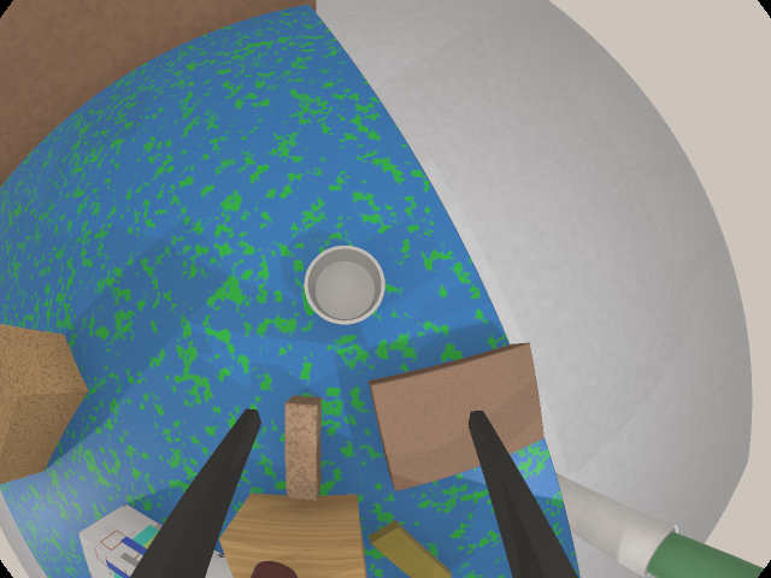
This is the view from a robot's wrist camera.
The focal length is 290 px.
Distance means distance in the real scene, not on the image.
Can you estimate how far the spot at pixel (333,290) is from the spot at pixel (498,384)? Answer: ~4.9 inches.
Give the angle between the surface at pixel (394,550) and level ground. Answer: ~0 degrees.
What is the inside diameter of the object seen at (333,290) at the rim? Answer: ~1.8 inches.
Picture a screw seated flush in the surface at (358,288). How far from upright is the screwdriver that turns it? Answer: ~0 degrees.
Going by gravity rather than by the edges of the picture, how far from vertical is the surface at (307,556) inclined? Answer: ~90 degrees.
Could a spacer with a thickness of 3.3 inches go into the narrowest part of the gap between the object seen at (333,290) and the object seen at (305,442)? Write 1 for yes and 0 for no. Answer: 0
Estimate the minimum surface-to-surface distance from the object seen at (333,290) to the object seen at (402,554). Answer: ~5.8 inches.
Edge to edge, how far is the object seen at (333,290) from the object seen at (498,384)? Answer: ~1.5 inches.
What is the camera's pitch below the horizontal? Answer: ~76 degrees.
